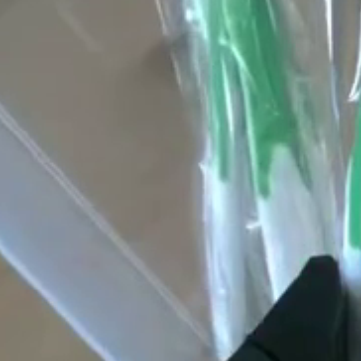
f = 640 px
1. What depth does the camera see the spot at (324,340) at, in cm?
Approx. 7.5 cm
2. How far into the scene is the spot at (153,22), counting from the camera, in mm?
Approx. 178 mm
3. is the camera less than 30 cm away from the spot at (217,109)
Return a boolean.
True
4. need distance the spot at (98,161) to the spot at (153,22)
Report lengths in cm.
Approx. 4.0 cm
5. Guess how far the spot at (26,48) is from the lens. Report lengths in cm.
Approx. 17.7 cm
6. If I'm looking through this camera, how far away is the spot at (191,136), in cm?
Approx. 18.1 cm
